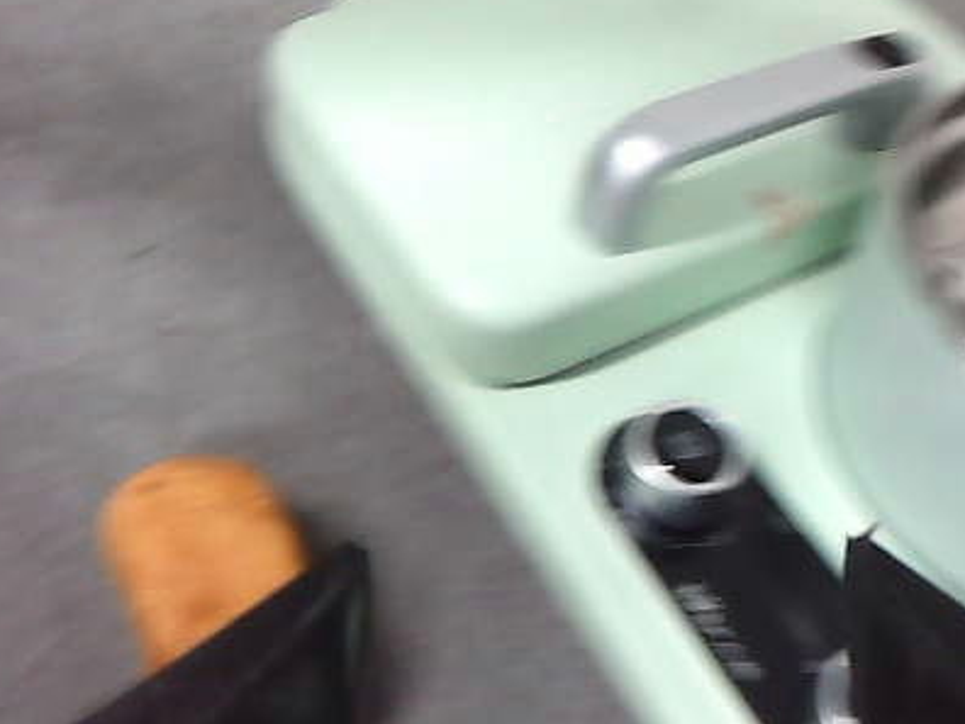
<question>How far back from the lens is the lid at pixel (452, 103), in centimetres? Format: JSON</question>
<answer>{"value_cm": 37.9}</answer>
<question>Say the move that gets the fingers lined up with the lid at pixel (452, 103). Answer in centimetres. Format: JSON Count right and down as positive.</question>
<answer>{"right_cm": -5.3, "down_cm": -0.2}</answer>
